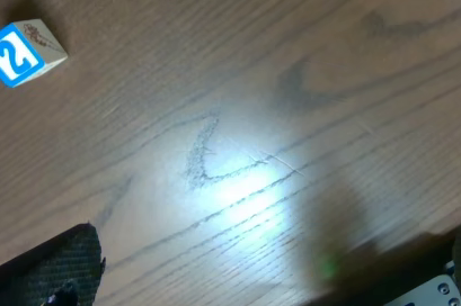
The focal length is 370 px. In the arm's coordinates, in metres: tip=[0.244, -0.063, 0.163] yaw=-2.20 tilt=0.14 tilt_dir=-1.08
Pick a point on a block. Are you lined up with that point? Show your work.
Block: pixel (23, 51)
Where the gripper would land: (257, 93)
Offset right in the picture ≈ -0.141 m
Offset up in the picture ≈ 0.034 m
Picture right, in the arm's axes = (cos(yaw), sin(yaw)) = (cos(-2.20), sin(-2.20)) = (-0.589, -0.808)
Picture up, in the arm's axes = (-sin(yaw), cos(yaw)) = (0.808, -0.589)
Move = offset right × picture right + offset up × picture up = -0.141 × (-0.589, -0.808) + 0.034 × (0.808, -0.589) = (0.111, 0.094) m
Target = tip + move = (0.244, -0.063) + (0.111, 0.094) = (0.355, 0.031) m
Distance to move = √(0.111² + 0.094²) = 0.145 m
Lined up (within 0.02 m)? 0.145 ≥ 0.02, so no
